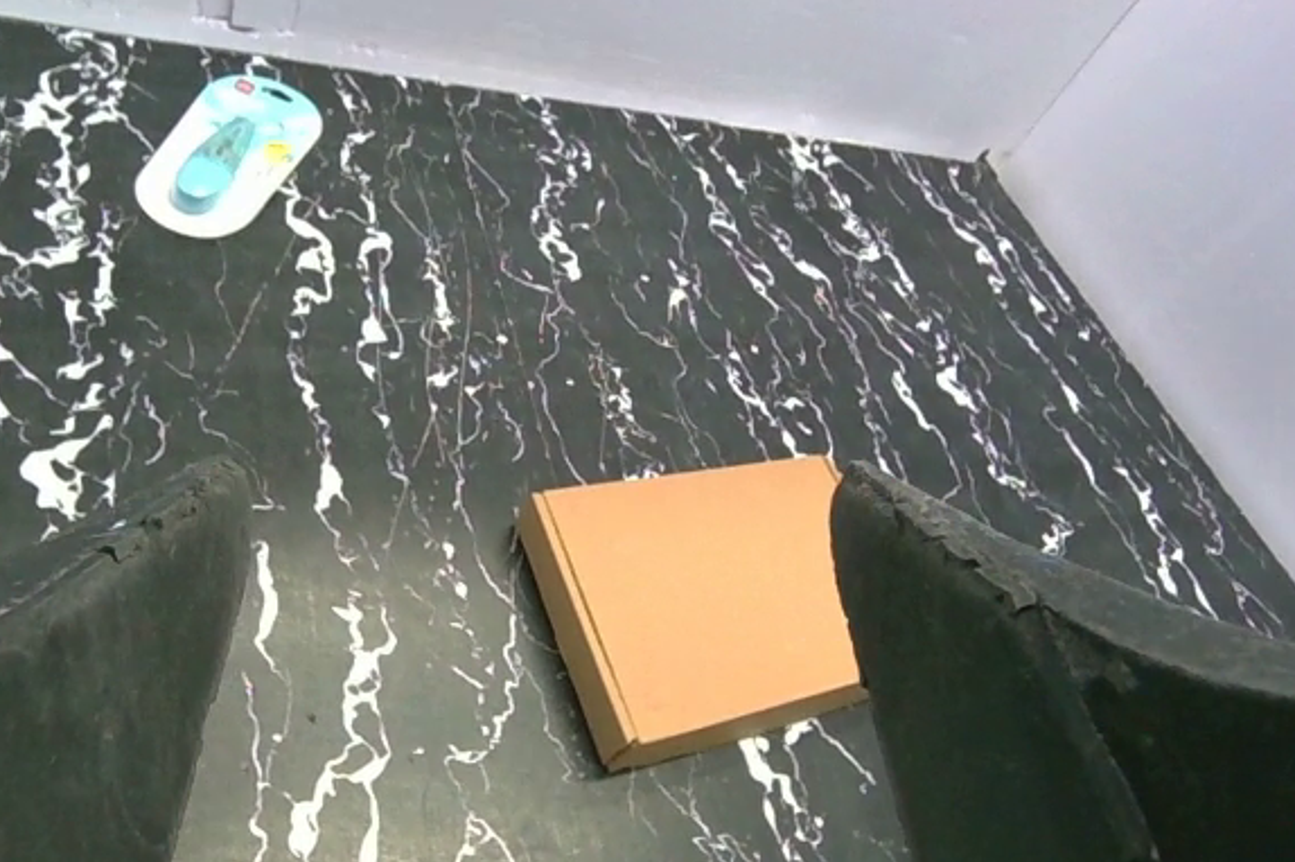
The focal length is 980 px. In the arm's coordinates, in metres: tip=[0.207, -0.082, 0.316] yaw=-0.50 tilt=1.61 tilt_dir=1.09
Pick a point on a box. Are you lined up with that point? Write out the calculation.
Box: at (680, 560)
Spot straight below the gripper: below the image
Offset right in the image ≈ 0.177 m
Offset up in the image ≈ 0.172 m
Image right, in the arm's axes = (cos(yaw), sin(yaw)) = (cos(-0.50), sin(-0.50)) = (0.878, -0.479)
Image up, in the arm's axes = (-sin(yaw), cos(yaw)) = (0.479, 0.878)
Move = offset right × image right + offset up × image up = 0.177 × (0.878, -0.479) + 0.172 × (0.479, 0.878) = (0.238, 0.066) m
Target = tip + move = (0.207, -0.082) + (0.238, 0.066) = (0.445, -0.016) m
Length of the move = √(0.238² + 0.066²) = 0.247 m
Lined up (within 0.02 m)? 0.247 ≥ 0.02, so no
